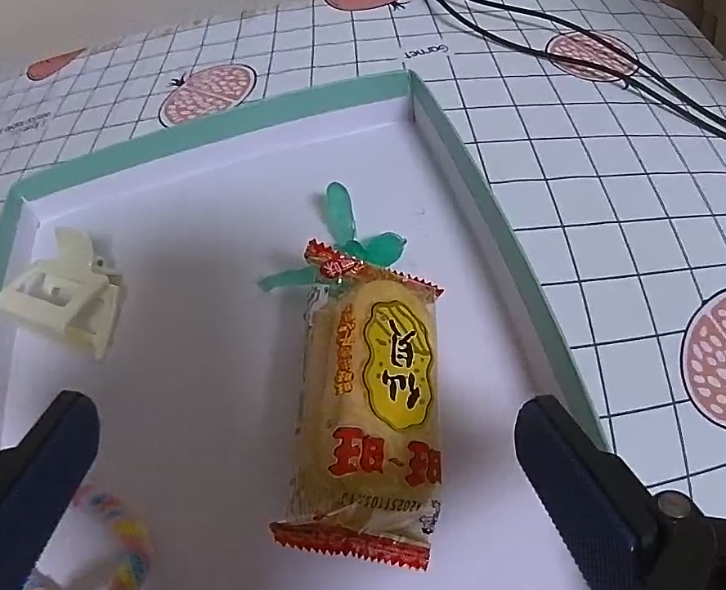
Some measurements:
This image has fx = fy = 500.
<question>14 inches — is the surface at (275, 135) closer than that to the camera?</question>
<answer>Yes.</answer>
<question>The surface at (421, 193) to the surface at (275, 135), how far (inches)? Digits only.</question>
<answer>3</answer>
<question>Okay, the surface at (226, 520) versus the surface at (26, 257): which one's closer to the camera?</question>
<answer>surface at (226, 520)</answer>
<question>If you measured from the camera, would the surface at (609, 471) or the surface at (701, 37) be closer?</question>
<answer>surface at (609, 471)</answer>
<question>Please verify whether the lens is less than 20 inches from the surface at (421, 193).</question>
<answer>Yes.</answer>
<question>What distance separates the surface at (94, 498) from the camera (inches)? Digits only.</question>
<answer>6</answer>
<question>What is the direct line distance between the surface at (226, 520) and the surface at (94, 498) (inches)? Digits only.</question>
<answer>2</answer>
